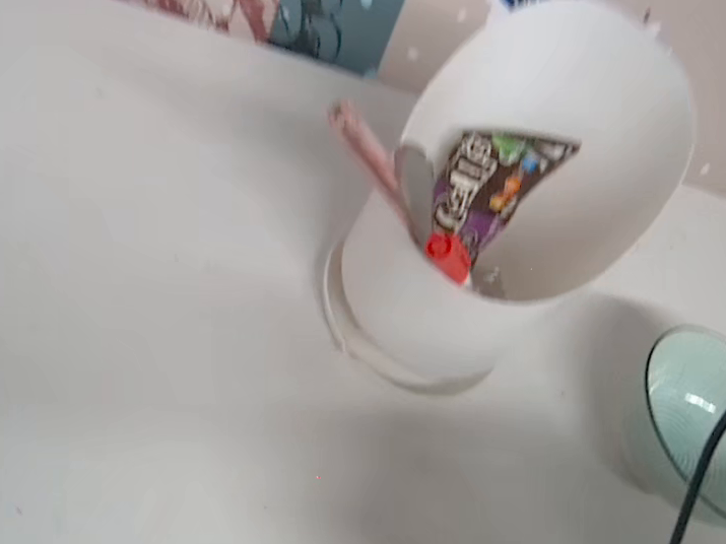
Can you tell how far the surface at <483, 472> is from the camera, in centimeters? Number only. 38.8
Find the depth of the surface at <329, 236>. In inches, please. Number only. 16.9
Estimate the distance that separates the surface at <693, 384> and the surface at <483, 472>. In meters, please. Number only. 0.152
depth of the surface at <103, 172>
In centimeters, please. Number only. 38.6
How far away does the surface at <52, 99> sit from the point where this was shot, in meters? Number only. 0.398
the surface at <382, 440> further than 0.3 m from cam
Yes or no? Yes.
